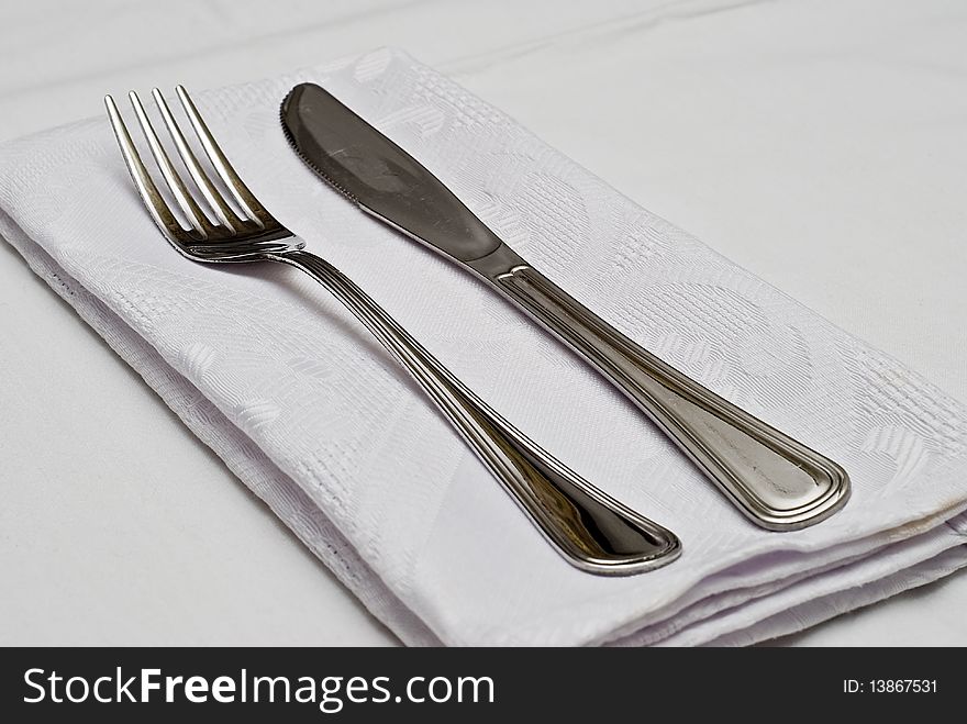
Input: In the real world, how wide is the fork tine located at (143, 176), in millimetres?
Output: 5 mm.
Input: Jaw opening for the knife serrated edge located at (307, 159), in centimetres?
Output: 0.2 cm.
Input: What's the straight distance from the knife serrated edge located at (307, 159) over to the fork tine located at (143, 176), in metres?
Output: 0.048 m.
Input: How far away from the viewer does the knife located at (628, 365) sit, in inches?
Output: 16.9 in.
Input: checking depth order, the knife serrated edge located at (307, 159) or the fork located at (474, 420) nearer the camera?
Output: The fork.
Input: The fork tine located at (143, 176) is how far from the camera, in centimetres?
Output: 50.0 cm.
